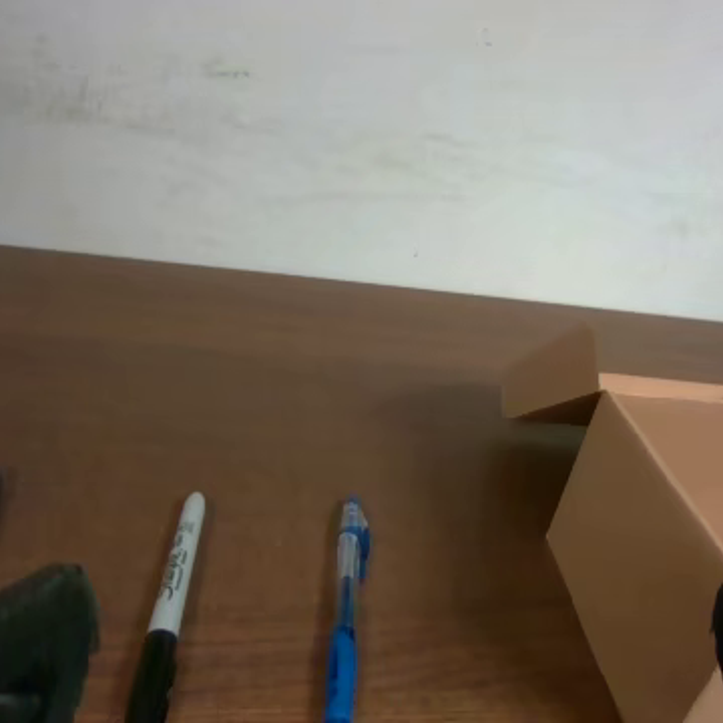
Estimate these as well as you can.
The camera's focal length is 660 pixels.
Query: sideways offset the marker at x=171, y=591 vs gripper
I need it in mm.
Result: left: 104
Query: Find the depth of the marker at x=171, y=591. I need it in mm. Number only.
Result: 282
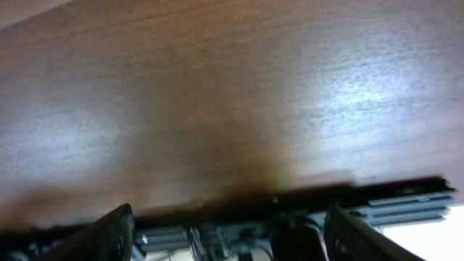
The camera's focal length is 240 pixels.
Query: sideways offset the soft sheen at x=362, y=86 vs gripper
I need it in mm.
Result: right: 128
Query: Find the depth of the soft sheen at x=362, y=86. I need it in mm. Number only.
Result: 226
